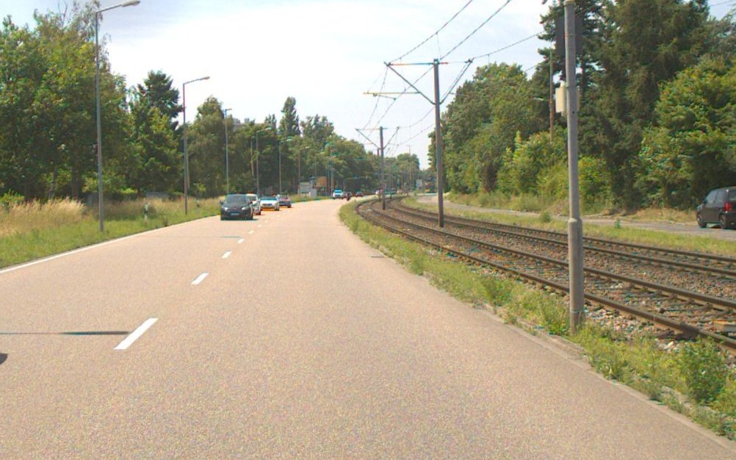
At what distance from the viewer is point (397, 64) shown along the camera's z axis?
178ft

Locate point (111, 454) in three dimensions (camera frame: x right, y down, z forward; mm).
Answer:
(-1525, 1270, 7023)

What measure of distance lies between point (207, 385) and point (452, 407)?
210cm

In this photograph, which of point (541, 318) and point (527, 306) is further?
point (527, 306)

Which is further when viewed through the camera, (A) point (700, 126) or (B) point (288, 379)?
(A) point (700, 126)

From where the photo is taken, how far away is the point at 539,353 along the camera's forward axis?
38.8ft

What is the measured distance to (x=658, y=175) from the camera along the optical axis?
192 feet

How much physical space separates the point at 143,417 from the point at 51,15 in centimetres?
6900

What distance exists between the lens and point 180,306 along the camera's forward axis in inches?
641

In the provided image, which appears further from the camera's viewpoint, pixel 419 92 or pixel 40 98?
pixel 40 98

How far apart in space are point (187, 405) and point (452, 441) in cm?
211

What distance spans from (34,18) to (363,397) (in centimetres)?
6745

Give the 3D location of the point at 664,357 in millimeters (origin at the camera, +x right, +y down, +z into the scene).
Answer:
(2607, 1069, 10601)

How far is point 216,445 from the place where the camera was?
7278 millimetres

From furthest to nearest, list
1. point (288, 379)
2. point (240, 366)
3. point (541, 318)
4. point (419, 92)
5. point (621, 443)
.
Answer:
point (419, 92) → point (541, 318) → point (240, 366) → point (288, 379) → point (621, 443)

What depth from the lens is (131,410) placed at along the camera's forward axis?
8.52 m

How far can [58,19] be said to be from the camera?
72.8 meters

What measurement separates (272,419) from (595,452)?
2197 mm

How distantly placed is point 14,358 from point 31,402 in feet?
8.01

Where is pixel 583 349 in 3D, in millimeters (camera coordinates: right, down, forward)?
(2114, 1113, 11785)

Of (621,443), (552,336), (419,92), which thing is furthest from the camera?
(419,92)

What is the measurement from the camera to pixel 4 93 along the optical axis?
205 feet

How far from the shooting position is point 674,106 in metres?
53.0
